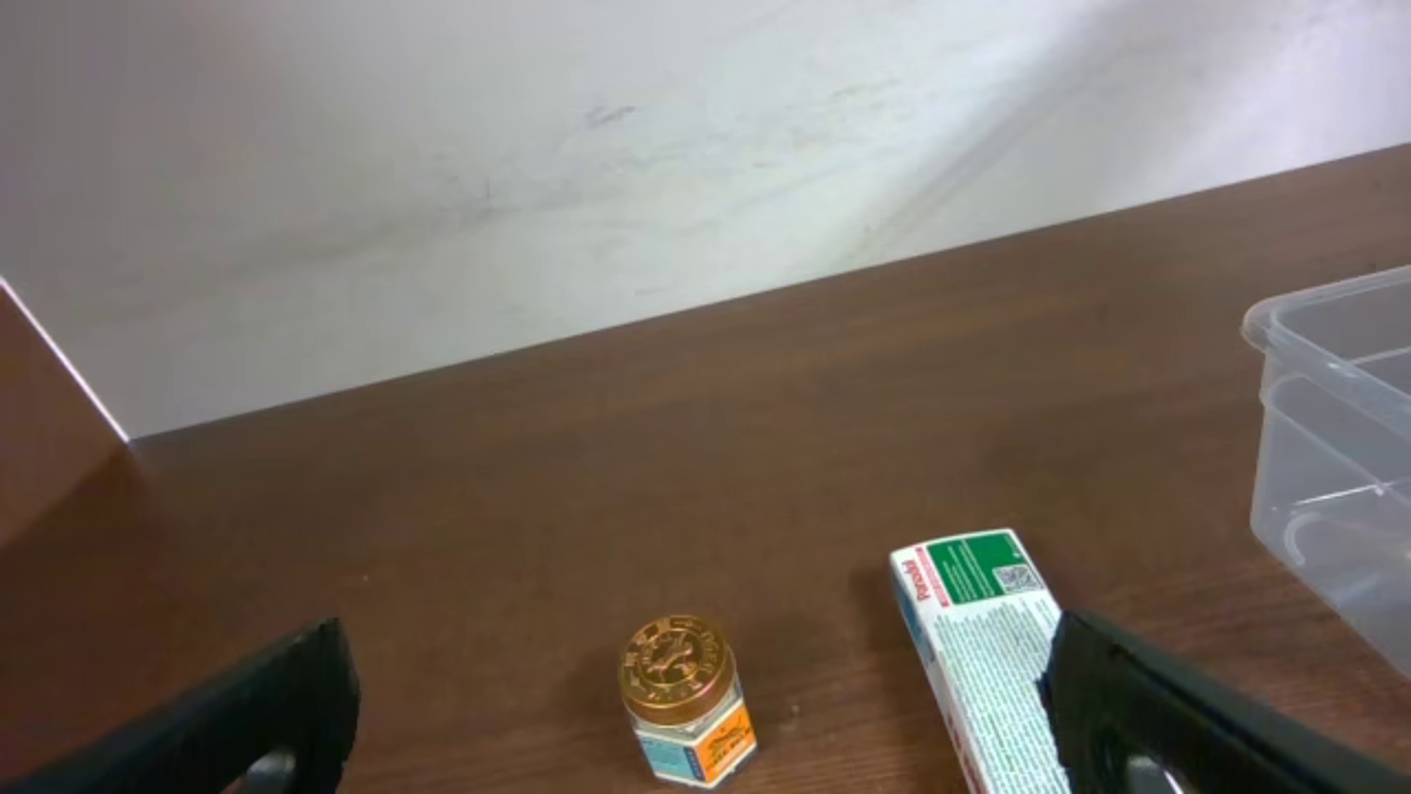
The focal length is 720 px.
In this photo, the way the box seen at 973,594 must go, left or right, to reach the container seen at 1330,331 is right.
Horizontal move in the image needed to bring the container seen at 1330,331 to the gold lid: left.
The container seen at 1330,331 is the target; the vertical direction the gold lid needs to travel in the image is up.
